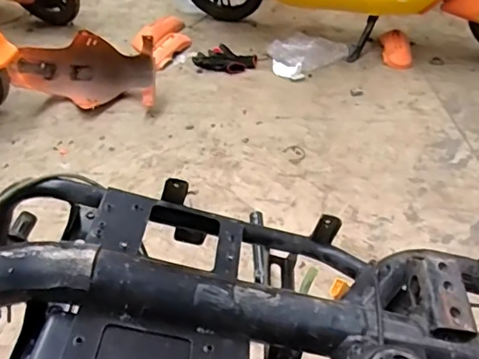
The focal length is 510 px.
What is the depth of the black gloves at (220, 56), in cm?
185.9
